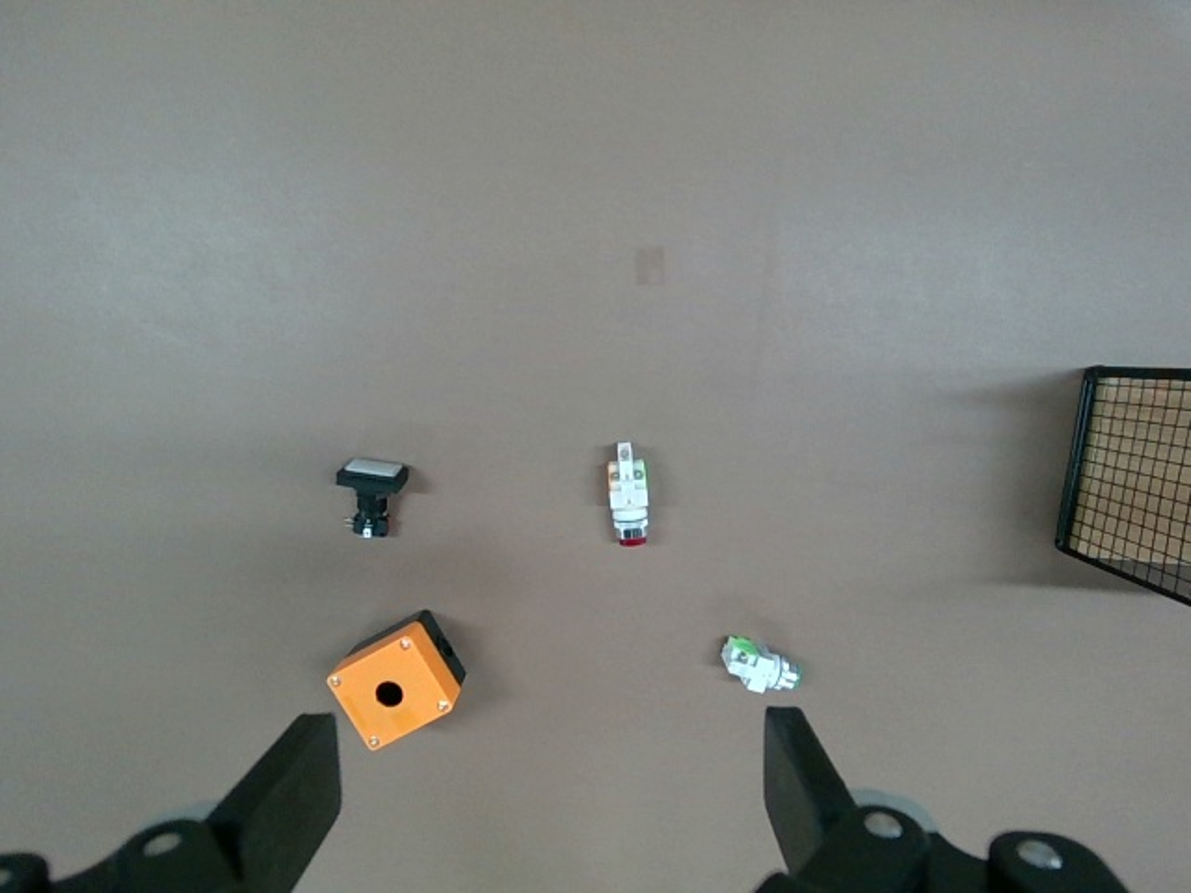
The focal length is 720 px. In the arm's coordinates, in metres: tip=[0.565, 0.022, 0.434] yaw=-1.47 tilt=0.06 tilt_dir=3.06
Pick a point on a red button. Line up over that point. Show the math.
Red button: at (629, 497)
Going straight down, the gripper lands at: (595, 450)
Error right in the image: about 0.027 m
Error up in the image: about -0.033 m
Image right, in the arm's axes = (cos(yaw), sin(yaw)) = (cos(-1.47), sin(-1.47)) = (0.101, -0.995)
Image up, in the arm's axes = (-sin(yaw), cos(yaw)) = (0.995, 0.101)
Move = error right * image right + error up * image up = 0.027 * (0.101, -0.995) + (-0.033) * (0.995, 0.101) = (-0.030, -0.030) m
Goal = tip + move = (0.565, 0.022) + (-0.030, -0.030) = (0.535, -0.008) m
Distance to move = sqrt((-0.030)^2 + (-0.030)^2) = 0.042 m
Lined up before the move (within 0.02 m)? 0.042 >= 0.02, so no
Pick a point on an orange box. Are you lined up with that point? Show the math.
Orange box: at (395, 679)
Going straight down, the gripper lands at: (595, 450)
Error right in the image: about -0.158 m
Error up in the image: about -0.167 m
Image right, in the arm's axes = (cos(yaw), sin(yaw)) = (cos(-1.47), sin(-1.47)) = (0.101, -0.995)
Image up, in the arm's axes = (-sin(yaw), cos(yaw)) = (0.995, 0.101)
Move = error right * image right + error up * image up = -0.158 * (0.101, -0.995) + (-0.167) * (0.995, 0.101) = (-0.182, 0.140) m
Goal = tip + move = (0.565, 0.022) + (-0.182, 0.140) = (0.383, 0.162) m
Distance to move = sqrt((-0.182)^2 + 0.140^2) = 0.230 m
Lined up (within 0.02 m)? 0.230 >= 0.02, so no
